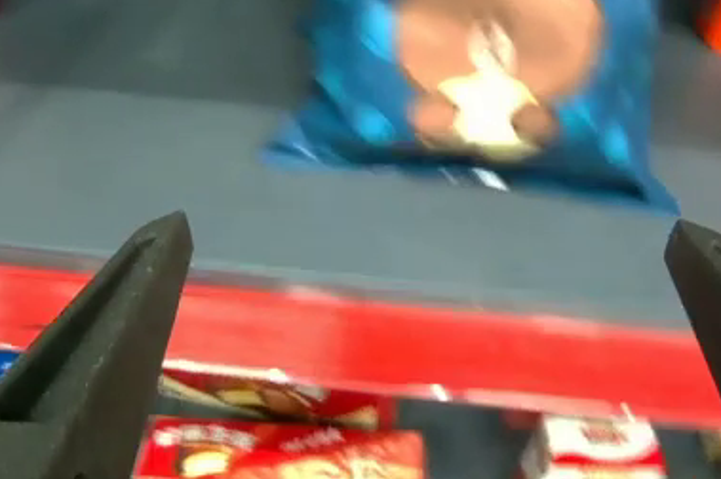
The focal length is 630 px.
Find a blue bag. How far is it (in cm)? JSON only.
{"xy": [482, 29], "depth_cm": 27.6}
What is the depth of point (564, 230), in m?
0.298
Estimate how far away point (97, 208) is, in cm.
28.9
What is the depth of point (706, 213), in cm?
31.7
